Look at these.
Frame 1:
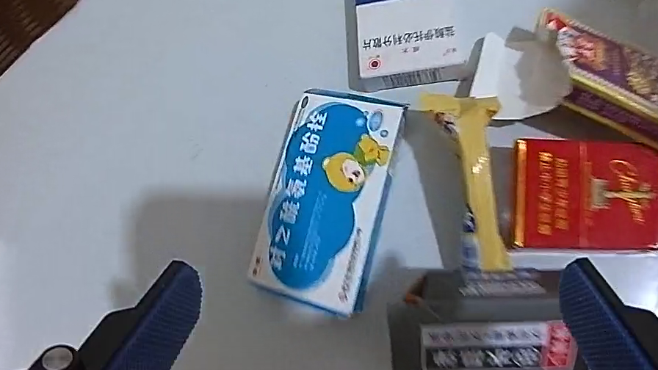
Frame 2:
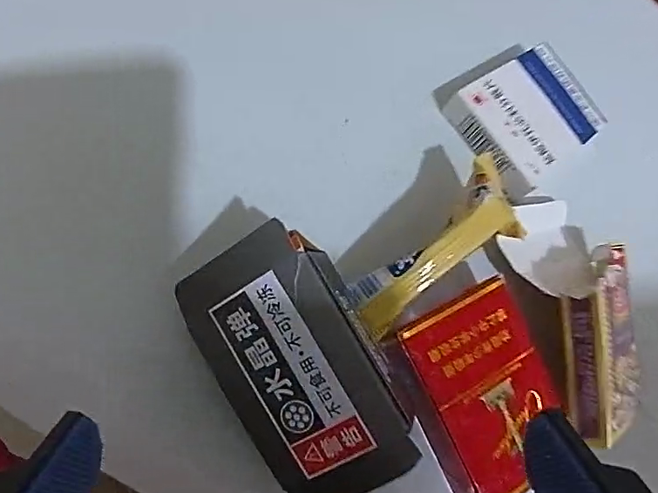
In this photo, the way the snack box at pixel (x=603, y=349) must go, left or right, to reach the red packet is left.
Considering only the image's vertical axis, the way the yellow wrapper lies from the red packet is up.
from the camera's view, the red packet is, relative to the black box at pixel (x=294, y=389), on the right.
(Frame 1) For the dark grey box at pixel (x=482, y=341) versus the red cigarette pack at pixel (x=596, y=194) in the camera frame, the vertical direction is down.
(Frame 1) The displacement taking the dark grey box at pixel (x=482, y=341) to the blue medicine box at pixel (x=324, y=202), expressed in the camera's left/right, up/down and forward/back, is 7.3 centimeters to the left, 5.5 centimeters up and 5.1 centimeters forward.
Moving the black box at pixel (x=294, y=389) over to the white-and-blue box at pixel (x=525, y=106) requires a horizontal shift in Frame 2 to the right.
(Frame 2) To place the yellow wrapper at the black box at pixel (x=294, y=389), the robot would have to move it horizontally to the left in the image.
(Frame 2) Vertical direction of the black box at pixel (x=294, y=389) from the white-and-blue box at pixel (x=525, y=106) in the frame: down
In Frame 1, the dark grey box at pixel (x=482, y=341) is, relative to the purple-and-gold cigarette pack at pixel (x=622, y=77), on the left.
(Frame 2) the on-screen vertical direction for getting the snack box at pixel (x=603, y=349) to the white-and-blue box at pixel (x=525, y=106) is up
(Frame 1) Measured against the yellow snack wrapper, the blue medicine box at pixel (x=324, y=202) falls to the left in the image.
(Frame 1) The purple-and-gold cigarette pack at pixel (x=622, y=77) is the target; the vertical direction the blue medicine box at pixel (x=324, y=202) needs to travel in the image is up.
